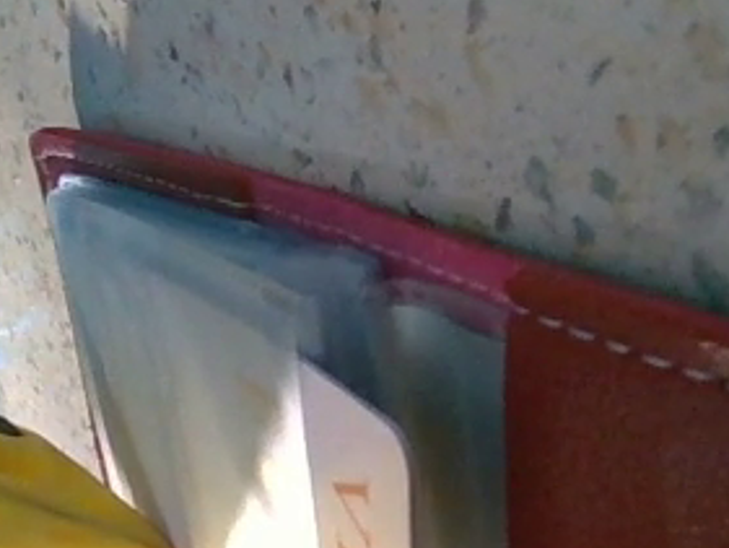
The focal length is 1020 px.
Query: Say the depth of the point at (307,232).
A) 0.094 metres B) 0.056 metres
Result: A
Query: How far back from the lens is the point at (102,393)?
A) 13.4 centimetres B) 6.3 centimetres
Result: A
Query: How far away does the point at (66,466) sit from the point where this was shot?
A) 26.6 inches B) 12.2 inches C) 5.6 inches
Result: C
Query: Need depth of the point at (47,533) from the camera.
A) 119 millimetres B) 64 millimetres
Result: A
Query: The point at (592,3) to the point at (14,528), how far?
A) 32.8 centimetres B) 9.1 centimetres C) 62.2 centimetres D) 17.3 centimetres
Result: B
